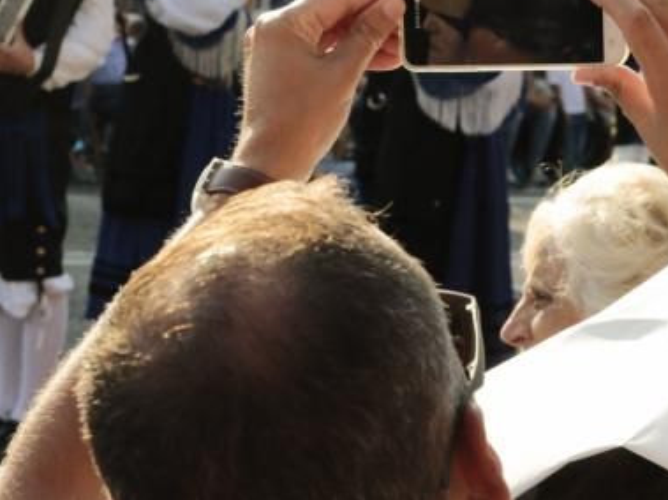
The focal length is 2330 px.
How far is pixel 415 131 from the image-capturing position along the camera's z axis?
815 cm

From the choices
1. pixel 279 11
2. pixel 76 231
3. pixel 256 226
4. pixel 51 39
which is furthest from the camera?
pixel 76 231

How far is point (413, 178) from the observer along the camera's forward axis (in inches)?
320

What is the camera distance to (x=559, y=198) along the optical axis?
3100mm

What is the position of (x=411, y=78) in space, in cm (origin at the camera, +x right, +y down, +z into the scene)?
(27, -60, 812)

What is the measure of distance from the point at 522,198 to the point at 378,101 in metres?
7.33

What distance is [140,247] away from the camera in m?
7.82

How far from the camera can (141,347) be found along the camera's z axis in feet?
3.99

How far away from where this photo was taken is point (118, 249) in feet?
25.6

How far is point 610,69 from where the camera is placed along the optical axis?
63.4 inches

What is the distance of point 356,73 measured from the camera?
1.69m

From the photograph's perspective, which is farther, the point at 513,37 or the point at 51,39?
the point at 51,39

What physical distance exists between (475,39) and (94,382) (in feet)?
2.06

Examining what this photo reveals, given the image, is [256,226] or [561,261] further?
[561,261]

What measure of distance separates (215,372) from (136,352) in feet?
0.17

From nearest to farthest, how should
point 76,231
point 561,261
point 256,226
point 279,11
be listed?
1. point 256,226
2. point 279,11
3. point 561,261
4. point 76,231

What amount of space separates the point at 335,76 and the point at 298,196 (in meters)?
0.41

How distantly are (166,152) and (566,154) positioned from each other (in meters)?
10.0

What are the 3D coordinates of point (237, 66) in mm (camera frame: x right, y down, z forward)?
(-324, -620, 7913)

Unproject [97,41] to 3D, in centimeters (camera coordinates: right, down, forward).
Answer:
(-68, -60, 683)

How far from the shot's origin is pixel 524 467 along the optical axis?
6.22ft

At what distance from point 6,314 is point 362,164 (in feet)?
6.39

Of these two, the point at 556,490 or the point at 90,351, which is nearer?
the point at 90,351
